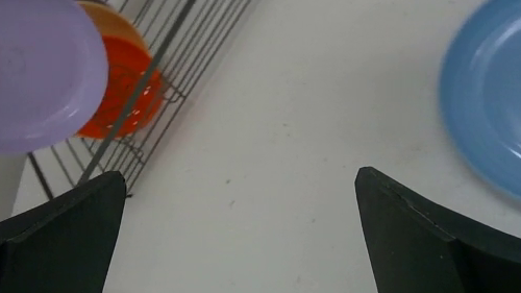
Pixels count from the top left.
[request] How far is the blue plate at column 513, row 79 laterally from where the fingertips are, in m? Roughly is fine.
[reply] 0.22 meters right.
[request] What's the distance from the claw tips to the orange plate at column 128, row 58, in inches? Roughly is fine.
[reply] Approximately 18 inches.
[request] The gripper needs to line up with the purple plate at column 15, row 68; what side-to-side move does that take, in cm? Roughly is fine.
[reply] 23 centimeters left.
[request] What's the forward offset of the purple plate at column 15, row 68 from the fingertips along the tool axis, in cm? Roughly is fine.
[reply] Approximately 23 centimeters.
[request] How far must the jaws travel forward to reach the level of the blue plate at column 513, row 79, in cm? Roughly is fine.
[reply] Approximately 16 centimeters.
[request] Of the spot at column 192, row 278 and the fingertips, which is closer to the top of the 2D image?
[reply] The fingertips.
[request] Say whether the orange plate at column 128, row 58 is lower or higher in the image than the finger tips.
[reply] Higher.
